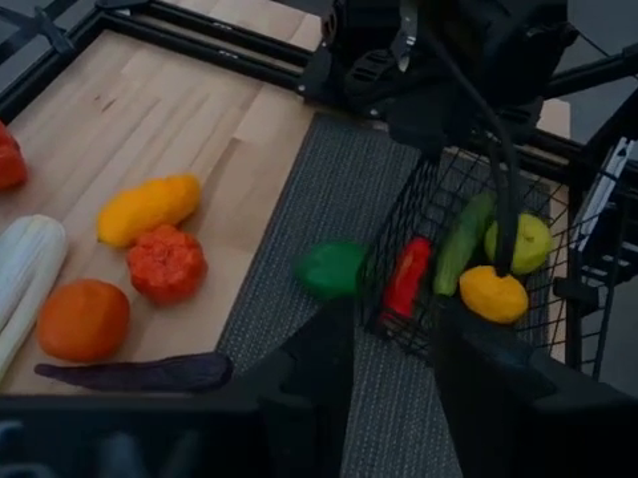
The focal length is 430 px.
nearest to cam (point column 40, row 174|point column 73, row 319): point column 73, row 319
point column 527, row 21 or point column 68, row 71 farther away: point column 68, row 71
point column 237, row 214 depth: 20.7 inches
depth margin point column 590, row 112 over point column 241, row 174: 52.4 inches
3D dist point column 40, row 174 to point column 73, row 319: 9.1 inches
